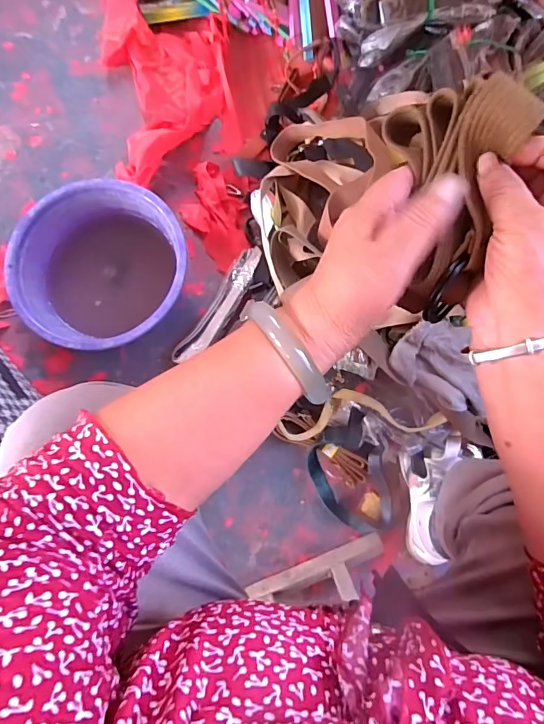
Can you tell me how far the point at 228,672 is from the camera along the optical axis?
0.249 m

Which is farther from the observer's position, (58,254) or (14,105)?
(14,105)

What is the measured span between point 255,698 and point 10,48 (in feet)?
4.020

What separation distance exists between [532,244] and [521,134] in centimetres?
6.8

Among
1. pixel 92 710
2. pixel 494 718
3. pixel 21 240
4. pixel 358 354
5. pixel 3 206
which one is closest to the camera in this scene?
pixel 92 710

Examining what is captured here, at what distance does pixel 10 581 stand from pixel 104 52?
3.370 feet

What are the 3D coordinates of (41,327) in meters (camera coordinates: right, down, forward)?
(-0.365, -0.059, 0.737)

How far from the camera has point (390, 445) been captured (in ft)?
2.334

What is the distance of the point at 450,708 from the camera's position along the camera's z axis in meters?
0.238

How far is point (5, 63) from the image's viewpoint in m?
0.933

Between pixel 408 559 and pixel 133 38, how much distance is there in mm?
1125

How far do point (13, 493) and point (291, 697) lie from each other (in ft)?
0.587

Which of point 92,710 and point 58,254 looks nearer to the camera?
point 92,710

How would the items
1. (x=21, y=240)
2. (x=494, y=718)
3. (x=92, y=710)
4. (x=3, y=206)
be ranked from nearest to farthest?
1. (x=92, y=710)
2. (x=494, y=718)
3. (x=21, y=240)
4. (x=3, y=206)

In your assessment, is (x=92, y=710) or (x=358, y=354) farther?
(x=358, y=354)

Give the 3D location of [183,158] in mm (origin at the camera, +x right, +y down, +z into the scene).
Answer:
(-175, -417, 898)

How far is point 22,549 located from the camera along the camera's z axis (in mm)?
232

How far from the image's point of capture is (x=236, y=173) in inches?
33.21

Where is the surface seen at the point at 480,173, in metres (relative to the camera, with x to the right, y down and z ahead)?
(0.128, -0.116, 0.259)

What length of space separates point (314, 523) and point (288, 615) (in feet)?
1.623

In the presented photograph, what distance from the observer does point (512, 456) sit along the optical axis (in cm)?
27.2

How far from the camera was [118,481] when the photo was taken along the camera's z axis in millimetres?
250

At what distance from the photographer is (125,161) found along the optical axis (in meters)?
0.855
